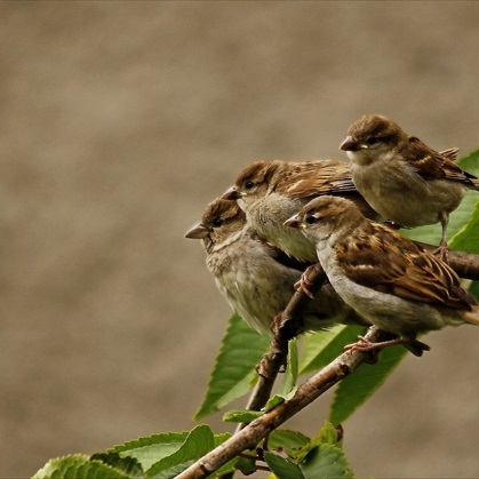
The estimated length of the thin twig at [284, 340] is 9.2 centimetres.
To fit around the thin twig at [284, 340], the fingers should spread 0.9 centimetres.
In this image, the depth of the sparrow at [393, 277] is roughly 98.6 centimetres.
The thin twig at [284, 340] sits 92.5 centimetres from the camera.
